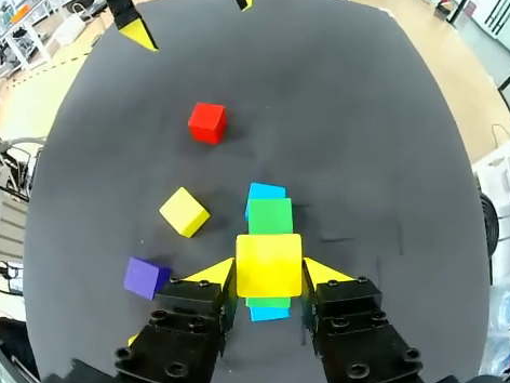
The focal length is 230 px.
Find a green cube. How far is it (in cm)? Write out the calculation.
Location: (268, 216)
Endpoints: (249, 216), (292, 216)
Apparent size = 292 - 249 = 43 px
True size ~ 3.0 cm
Distance = focal length * true size / apparent size = 230 * 3.0 / 43 = 16.0 cm
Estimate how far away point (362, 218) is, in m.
0.223
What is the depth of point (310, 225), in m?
0.216
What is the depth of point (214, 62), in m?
0.286
